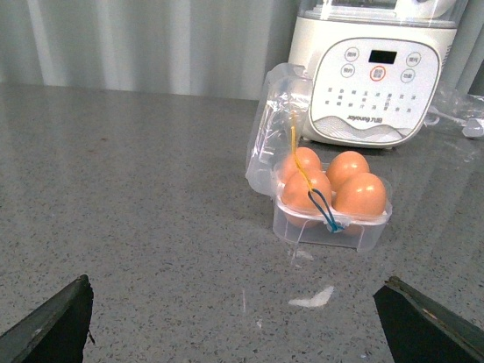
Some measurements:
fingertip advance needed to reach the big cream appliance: 39.8 cm
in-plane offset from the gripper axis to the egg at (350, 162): right by 13.3 cm, down by 5.4 cm
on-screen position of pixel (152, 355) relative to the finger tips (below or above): below
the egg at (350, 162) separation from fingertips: 27.7 cm
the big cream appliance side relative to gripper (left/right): right
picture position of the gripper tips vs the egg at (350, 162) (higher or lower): lower
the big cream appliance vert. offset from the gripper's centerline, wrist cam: up by 2.5 cm
